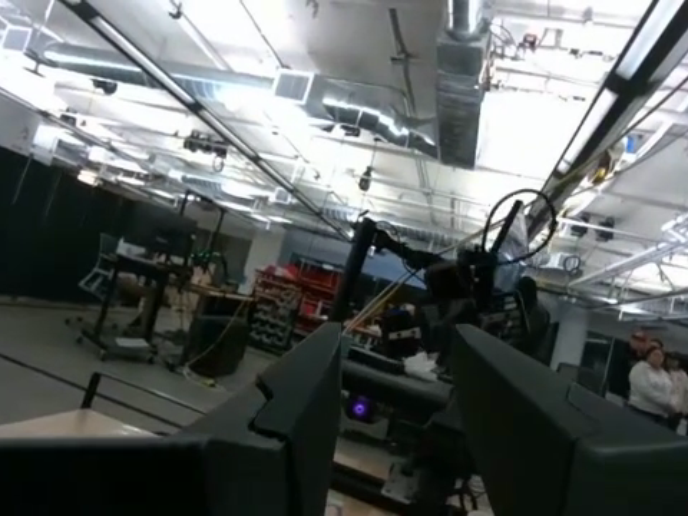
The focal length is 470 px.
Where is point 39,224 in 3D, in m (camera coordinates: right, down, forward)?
(-2.982, -0.329, 4.600)

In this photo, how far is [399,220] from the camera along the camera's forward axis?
5347mm

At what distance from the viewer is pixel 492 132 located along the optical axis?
12.681 feet

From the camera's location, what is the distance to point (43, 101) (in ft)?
15.00

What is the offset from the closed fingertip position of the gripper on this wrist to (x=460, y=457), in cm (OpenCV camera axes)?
(17.6, 30.4, 63.1)

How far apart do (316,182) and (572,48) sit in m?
3.12

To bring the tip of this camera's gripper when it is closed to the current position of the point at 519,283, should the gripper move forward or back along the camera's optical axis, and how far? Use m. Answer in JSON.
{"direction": "forward", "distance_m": 0.454}

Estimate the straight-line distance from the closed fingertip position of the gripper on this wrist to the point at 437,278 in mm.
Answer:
478

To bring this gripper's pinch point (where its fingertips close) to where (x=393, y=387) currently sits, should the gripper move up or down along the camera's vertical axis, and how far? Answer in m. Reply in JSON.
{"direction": "down", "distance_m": 0.308}

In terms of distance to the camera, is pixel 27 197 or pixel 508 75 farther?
pixel 27 197

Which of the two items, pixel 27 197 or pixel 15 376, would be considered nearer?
pixel 15 376

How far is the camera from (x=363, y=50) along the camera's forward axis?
11.531ft

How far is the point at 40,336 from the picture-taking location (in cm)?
398.0

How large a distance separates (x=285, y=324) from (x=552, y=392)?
4.94m

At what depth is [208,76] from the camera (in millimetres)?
3824

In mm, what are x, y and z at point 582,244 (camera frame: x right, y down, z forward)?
(2622, -148, 4999)

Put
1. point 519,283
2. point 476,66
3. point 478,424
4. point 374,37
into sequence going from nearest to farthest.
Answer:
point 478,424 < point 519,283 < point 476,66 < point 374,37

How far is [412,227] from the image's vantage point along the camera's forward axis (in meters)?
5.32

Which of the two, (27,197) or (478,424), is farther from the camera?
(27,197)

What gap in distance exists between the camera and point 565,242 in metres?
5.07

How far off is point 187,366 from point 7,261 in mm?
1977

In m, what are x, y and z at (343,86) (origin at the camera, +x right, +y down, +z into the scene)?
(-0.002, -1.415, 3.847)

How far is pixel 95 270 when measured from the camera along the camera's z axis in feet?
16.15

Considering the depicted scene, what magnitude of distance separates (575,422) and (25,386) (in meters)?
3.56

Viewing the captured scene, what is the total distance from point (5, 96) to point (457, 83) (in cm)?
407.4

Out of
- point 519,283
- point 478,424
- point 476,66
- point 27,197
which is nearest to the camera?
point 478,424

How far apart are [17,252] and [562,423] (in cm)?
541.6
